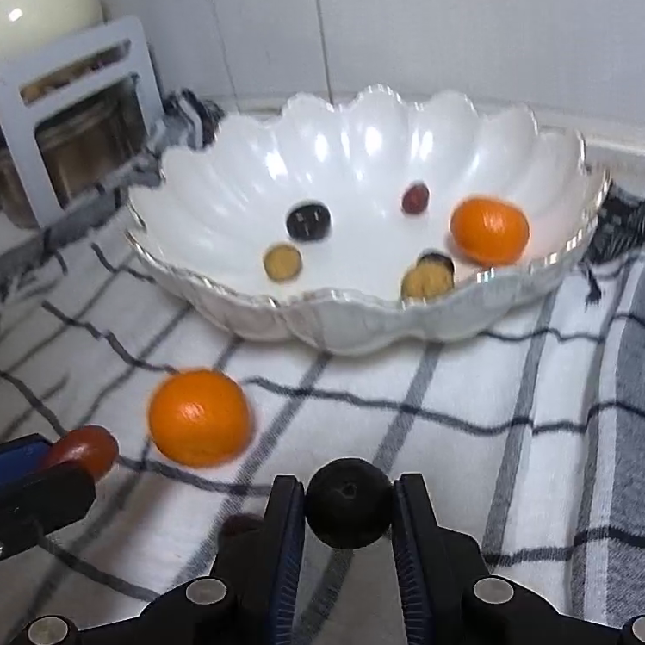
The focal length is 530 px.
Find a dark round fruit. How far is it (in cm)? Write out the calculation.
Location: (346, 494)
Endpoints: (348, 458), (348, 548)
Size in the image = 548 - 458 = 90 px
Physical size: about 2.1 cm
Distance = focal length * physical size / size in the image = 530 * 2.1 / 90 = 12.4 cm
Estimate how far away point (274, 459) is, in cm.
22.8
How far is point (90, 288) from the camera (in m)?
0.35
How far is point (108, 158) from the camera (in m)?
0.46
